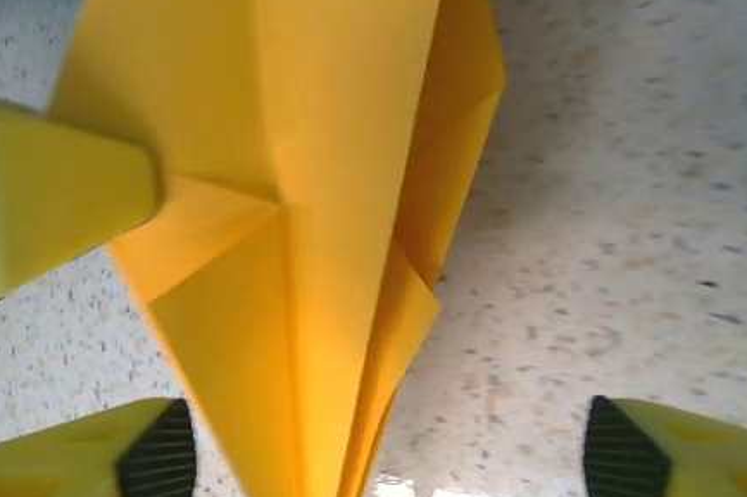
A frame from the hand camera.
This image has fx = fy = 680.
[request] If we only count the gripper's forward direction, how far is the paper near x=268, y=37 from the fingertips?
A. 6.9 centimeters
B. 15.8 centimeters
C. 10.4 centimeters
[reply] A. 6.9 centimeters
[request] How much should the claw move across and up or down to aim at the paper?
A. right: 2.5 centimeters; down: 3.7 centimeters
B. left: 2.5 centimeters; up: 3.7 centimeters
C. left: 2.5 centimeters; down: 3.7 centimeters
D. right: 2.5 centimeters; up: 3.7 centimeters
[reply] B. left: 2.5 centimeters; up: 3.7 centimeters
